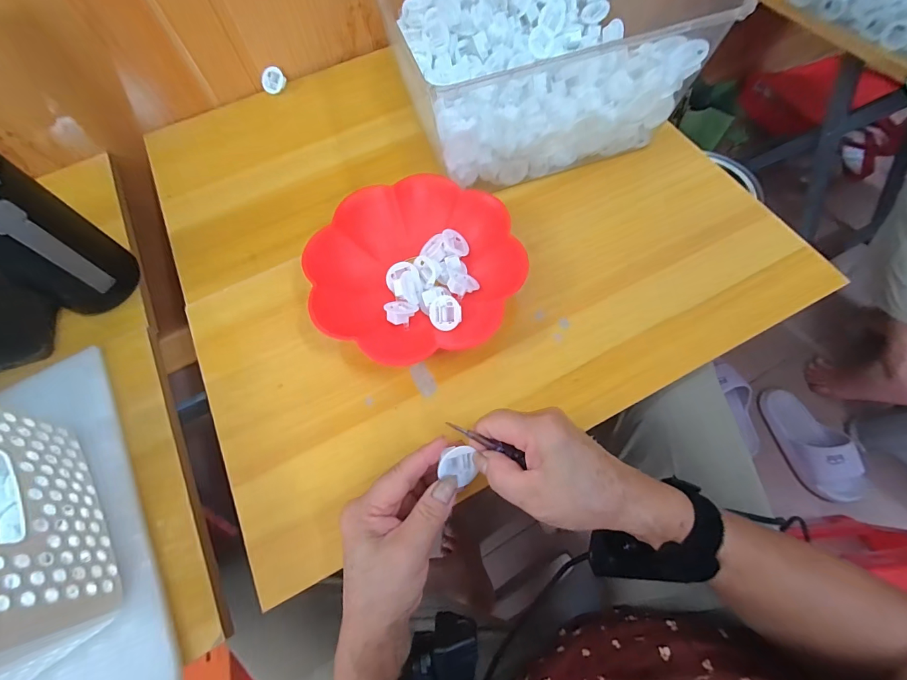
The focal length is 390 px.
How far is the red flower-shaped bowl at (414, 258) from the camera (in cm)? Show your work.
Edges: (302, 270), (529, 270)
True size ≈ 22.3 cm
Size in pixels = 529 - 302 = 227 px
Depth = focal length · true size / size in pixels = 390 · 22.3 / 227 = 38.3 cm
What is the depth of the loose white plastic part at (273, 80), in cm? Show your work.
Edges: (274, 65), (274, 95)
True size ≈ 4.1 cm
Size in pixels = 95 - 65 = 30 px
Depth = focal length · true size / size in pixels = 390 · 4.1 / 30 = 53.3 cm
